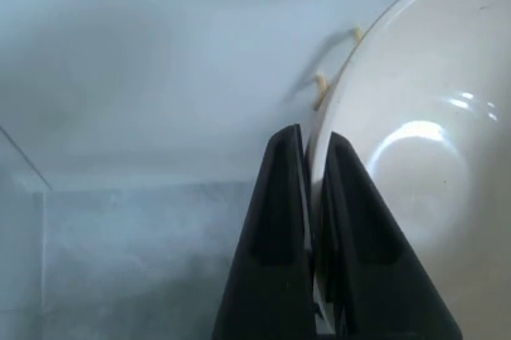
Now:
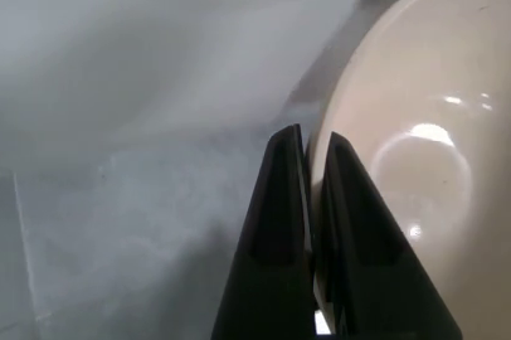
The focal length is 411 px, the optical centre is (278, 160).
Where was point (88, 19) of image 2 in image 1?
[173, 112]
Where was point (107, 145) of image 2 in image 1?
[132, 179]
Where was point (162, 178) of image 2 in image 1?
[161, 211]
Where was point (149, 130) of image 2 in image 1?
[166, 172]
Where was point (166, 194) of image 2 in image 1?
[162, 225]
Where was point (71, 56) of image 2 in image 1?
[152, 126]
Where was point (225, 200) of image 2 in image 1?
[208, 236]
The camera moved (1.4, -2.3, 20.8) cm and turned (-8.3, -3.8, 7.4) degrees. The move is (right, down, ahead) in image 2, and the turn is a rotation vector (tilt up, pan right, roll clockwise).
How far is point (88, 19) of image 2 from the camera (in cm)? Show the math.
In image 1: (173, 112)
Lens distortion: small
With the camera's turn undone = (173, 112) rotated by (8.3, 3.8, -7.4) degrees = (190, 64)
Shift in x = 190 − 88 = 102 px
Pixels from centre = 190 − 278 = -88 px
Depth = (focal length × move right − pixels from centre × move ahead) ÷ shift = (411 × 1.4 − (-88) × 20.8) ÷ 102 = (575.4 − (-1830.4)) ÷ 102 = 2405.8 ÷ 102 = 23.6 cm
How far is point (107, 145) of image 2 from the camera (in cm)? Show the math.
In image 1: (132, 179)
Lens distortion: small
With the camera's turn undone = (132, 179) rotated by (8.3, 3.8, -7.4) degrees = (162, 136)
Shift in x = 162 − 107 = 55 px
Pixels from centre = 162 − 278 = -116 px
Depth = (focal length × move right − pixels from centre × move ahead) ÷ shift = (411 × 1.4 − (-116) × 20.8) ÷ 55 = (575.4 − (-2412.8)) ÷ 55 = 2988.2 ÷ 55 = 54.3 cm
